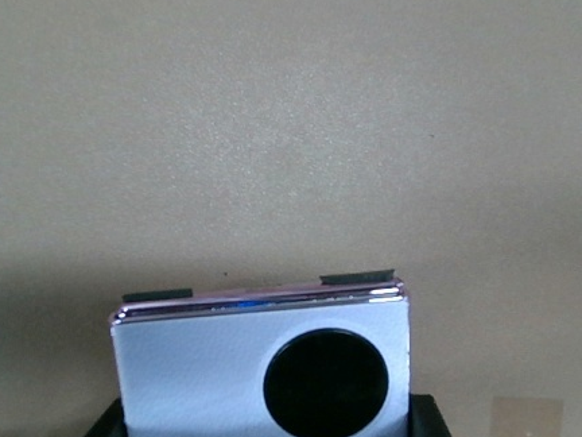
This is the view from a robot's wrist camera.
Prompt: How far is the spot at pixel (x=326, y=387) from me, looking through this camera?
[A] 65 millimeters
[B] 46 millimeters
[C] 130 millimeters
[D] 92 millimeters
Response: C

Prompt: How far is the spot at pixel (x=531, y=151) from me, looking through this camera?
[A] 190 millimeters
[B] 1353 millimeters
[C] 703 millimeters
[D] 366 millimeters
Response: A

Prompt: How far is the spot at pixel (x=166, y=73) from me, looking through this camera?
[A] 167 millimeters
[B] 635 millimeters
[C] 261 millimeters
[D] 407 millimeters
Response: A

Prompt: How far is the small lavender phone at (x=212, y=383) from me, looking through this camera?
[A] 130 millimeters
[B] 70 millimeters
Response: A

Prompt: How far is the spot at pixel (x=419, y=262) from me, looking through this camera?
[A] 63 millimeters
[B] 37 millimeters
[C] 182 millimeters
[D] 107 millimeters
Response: C

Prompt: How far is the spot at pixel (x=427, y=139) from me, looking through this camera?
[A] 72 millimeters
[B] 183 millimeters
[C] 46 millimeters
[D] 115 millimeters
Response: B

